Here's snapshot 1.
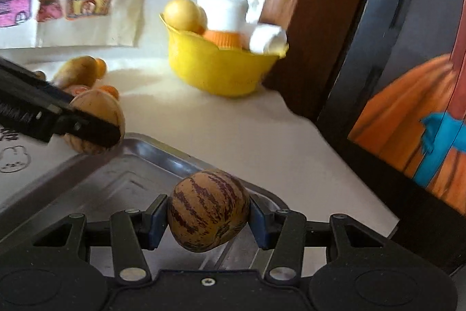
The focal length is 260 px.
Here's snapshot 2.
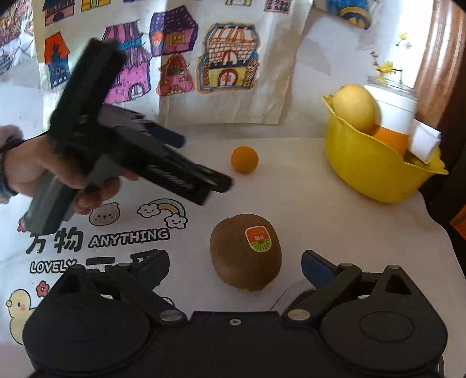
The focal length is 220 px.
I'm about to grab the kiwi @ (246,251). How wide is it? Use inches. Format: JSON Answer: {"answer_in": 2.2}
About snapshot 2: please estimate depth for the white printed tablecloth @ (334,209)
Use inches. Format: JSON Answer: {"answer_in": 9.9}
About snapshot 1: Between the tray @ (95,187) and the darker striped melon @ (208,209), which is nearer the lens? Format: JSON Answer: {"answer": "darker striped melon"}
